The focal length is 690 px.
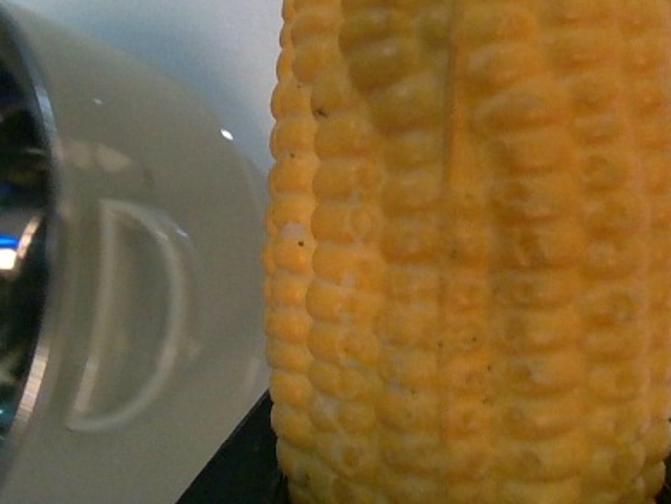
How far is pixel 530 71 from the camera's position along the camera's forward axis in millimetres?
59

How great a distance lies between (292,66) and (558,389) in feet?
0.13

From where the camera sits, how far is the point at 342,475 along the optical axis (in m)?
0.07

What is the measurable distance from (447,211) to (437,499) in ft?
0.09

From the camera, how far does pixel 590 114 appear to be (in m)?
0.06

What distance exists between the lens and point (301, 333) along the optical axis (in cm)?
6.8

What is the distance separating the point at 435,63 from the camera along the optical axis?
6.1cm

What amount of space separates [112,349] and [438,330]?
0.574 ft

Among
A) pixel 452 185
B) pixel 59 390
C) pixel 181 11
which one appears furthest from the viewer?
pixel 181 11

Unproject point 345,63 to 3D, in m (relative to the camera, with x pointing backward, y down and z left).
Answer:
(-0.065, -0.018, -0.001)

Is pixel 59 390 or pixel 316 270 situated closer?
pixel 316 270

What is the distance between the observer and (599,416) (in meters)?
0.06

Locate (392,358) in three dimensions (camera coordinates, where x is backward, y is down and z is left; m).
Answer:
(-0.062, 0.010, -0.005)

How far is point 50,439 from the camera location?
206mm

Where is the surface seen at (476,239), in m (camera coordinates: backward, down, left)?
(-0.060, -0.001, -0.013)

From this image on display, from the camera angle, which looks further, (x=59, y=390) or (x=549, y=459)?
(x=59, y=390)

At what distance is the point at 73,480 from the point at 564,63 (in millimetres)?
207

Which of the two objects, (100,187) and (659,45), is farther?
(100,187)

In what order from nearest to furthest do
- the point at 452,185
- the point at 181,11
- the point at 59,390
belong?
1. the point at 452,185
2. the point at 59,390
3. the point at 181,11

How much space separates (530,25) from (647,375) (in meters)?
0.04

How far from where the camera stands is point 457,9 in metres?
0.06

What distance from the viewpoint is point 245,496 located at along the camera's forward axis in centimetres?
7.1
